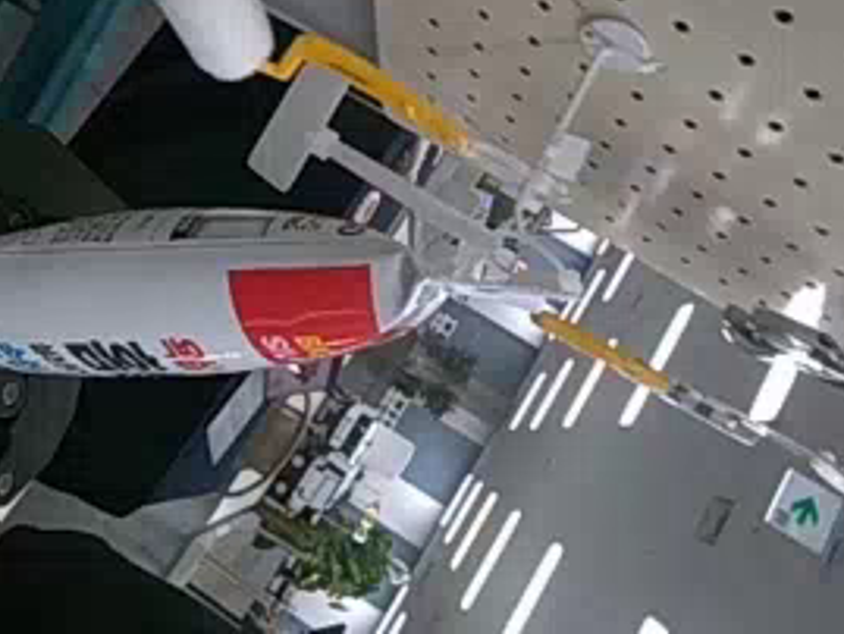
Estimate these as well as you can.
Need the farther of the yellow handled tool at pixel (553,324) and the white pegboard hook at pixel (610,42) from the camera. The yellow handled tool.
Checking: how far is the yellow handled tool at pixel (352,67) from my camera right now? Roughly 12.0 in.
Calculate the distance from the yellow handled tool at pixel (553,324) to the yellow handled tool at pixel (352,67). That's roughly 8.4 in.
